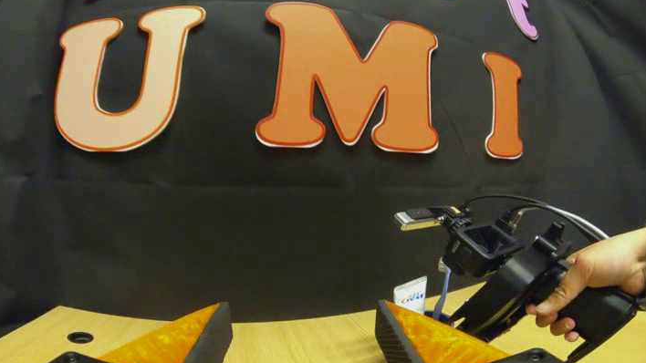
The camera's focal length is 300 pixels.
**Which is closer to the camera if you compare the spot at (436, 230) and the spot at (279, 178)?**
the spot at (279, 178)

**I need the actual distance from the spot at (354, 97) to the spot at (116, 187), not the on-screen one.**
roughly 48.3 cm

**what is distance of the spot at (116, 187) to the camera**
roughly 42.8 cm

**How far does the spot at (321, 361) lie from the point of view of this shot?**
roughly 40.7 cm

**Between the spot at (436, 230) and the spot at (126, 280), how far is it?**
roughly 68.3 cm

